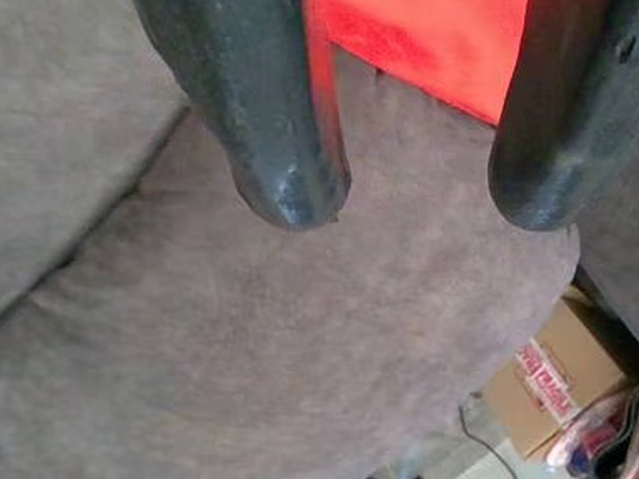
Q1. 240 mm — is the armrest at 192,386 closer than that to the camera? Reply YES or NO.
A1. NO

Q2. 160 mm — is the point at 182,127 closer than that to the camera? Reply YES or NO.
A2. NO

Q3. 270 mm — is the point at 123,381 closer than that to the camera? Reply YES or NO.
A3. NO

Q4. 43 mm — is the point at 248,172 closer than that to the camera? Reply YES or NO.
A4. NO

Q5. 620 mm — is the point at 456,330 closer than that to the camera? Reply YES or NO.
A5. YES

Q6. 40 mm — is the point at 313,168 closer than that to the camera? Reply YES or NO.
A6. NO

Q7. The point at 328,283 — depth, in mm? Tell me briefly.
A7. 360 mm from the camera.

